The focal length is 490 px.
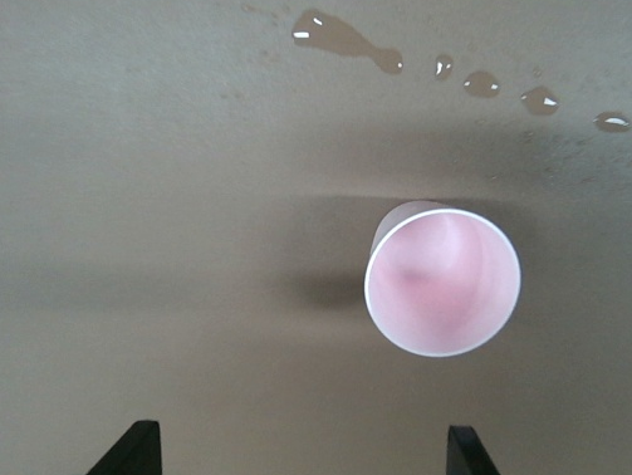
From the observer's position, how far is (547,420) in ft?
1.138

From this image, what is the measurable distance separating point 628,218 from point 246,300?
0.845 ft

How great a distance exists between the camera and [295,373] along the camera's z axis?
0.345 metres

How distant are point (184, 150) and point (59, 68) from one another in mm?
85

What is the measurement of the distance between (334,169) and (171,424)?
225 millimetres

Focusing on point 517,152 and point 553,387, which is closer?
point 517,152

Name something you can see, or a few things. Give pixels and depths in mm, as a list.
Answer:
- pink cup (442, 280): 313 mm

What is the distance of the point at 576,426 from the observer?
34.7cm

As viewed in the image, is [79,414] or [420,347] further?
[79,414]

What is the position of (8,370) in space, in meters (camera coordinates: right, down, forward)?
(-0.223, 0.096, 0.354)

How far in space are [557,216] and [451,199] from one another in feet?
0.231

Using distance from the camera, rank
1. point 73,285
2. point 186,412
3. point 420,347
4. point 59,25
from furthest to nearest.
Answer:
1. point 186,412
2. point 73,285
3. point 59,25
4. point 420,347

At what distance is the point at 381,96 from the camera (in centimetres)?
29.6

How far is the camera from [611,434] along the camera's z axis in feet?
1.140

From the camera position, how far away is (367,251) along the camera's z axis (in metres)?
0.321

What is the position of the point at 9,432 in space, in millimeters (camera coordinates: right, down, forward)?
(-233, 149, 368)

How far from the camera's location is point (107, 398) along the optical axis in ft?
1.171

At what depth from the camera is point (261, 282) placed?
0.329m
